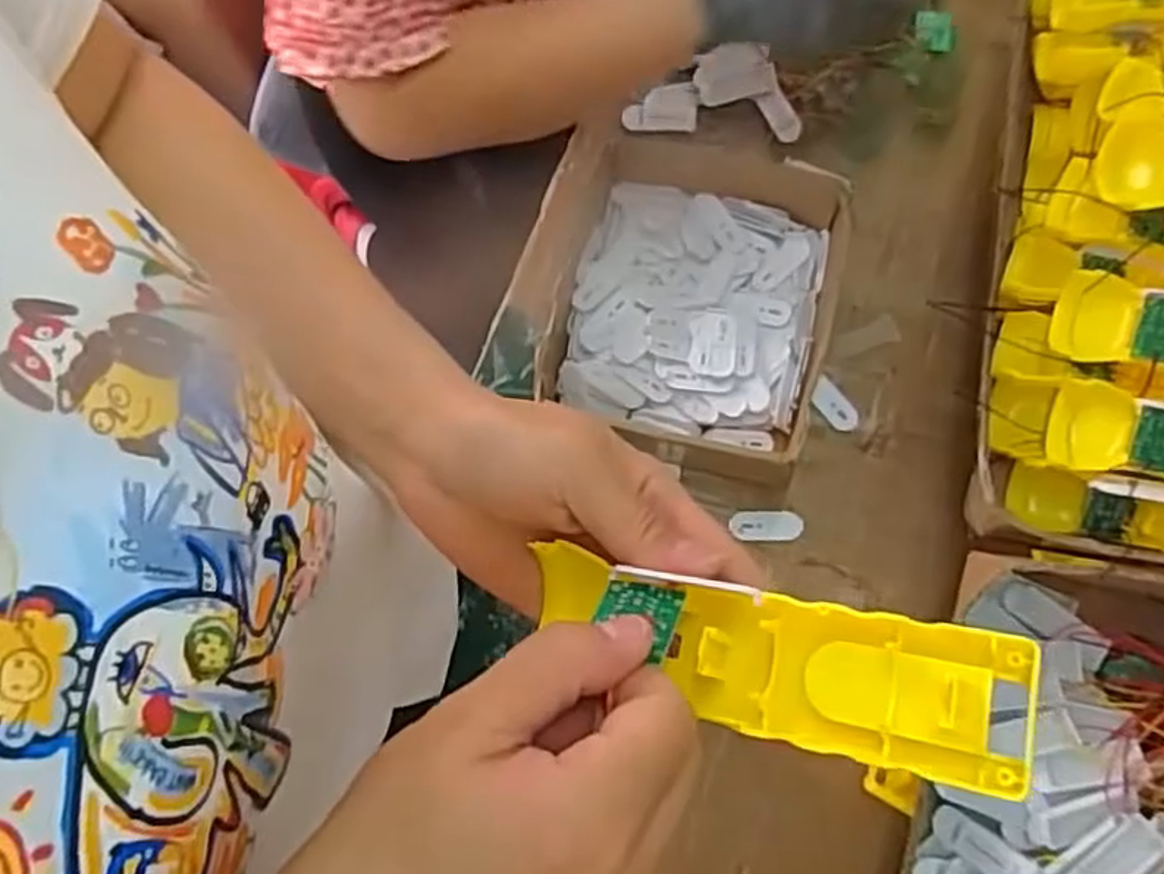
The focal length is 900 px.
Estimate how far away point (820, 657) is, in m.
0.273
